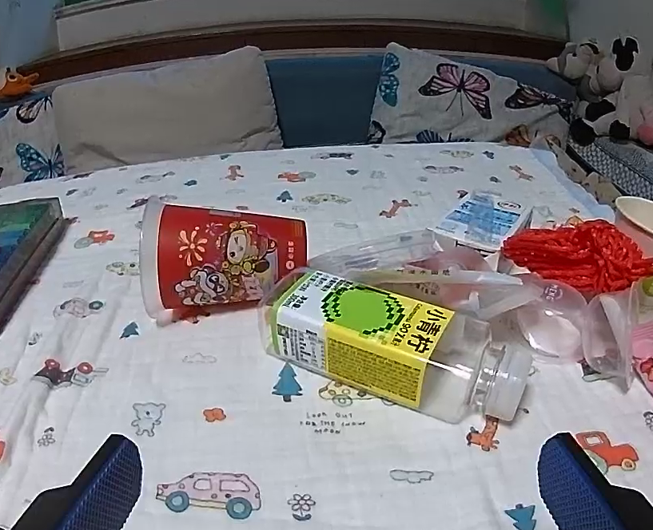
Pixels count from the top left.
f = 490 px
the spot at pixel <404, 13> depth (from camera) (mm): 1895
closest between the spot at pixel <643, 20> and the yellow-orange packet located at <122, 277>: not in this picture
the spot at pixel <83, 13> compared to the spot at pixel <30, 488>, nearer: spot at pixel <30, 488>
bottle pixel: <401, 349>
